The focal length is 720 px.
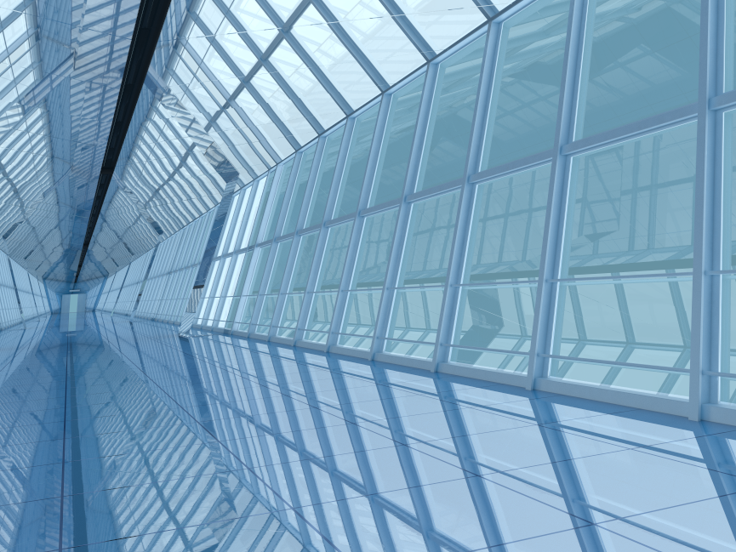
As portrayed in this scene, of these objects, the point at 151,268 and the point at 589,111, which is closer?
the point at 151,268

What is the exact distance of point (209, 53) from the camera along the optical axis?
321 inches

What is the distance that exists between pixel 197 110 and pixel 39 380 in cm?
429

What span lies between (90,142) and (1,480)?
866 centimetres

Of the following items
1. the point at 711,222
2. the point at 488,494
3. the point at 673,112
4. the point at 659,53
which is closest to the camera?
the point at 488,494

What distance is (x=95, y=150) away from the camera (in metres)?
13.0

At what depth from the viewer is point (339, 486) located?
169 inches

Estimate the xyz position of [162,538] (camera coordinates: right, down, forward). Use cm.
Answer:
(-88, 107, 361)

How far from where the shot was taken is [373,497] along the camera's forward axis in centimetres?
403

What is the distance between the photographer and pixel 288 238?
1769 centimetres

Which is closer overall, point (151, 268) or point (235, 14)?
point (235, 14)

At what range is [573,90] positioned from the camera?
7.59 metres

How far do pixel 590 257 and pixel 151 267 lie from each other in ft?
78.9

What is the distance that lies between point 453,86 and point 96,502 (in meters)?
37.4

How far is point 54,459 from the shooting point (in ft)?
17.9

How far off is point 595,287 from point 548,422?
126 feet

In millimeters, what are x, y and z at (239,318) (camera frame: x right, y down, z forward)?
(-3386, 1019, 20351)

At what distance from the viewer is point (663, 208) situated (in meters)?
45.8

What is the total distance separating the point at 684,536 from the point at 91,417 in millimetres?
5528

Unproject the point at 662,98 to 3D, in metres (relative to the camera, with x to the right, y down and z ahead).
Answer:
(19.72, -11.41, 46.78)

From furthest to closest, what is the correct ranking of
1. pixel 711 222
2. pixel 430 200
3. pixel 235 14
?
pixel 430 200
pixel 235 14
pixel 711 222

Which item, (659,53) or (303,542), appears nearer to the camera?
(303,542)

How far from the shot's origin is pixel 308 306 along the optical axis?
582 inches
